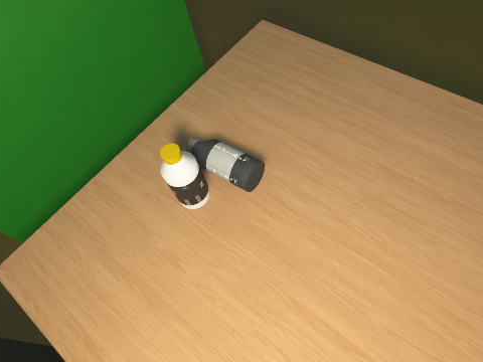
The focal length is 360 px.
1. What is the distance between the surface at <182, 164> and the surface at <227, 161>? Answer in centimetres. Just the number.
8.9
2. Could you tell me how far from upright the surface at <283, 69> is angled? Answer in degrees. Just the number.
90
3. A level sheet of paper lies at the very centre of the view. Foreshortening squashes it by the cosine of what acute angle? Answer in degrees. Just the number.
32
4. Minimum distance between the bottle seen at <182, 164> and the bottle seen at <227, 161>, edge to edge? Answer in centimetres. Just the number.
1.3
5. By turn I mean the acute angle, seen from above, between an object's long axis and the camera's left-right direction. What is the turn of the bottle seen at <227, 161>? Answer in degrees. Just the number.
34
